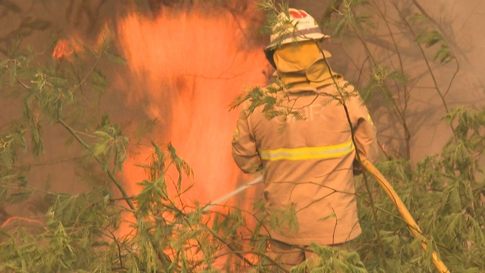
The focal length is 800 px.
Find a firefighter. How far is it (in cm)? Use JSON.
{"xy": [307, 146], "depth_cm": 346.7}
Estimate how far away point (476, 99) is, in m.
4.327
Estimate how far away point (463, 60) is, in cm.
431.2
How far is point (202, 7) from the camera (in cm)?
438.2
